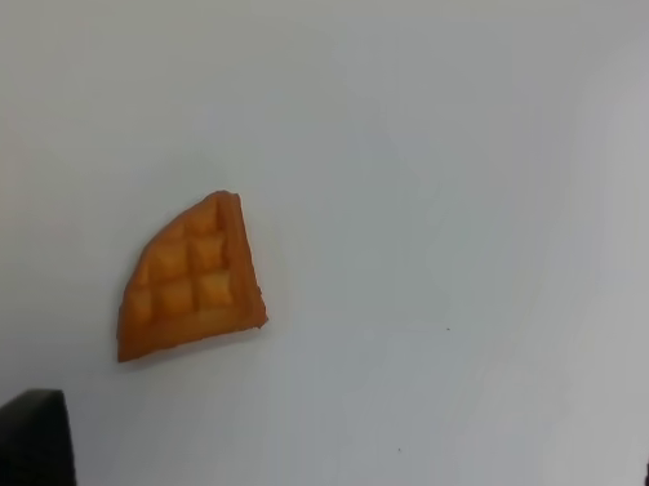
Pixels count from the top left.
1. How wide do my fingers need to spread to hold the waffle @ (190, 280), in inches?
Close to 2.8 inches.
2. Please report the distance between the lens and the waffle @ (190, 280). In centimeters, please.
Close to 44.6 centimeters.
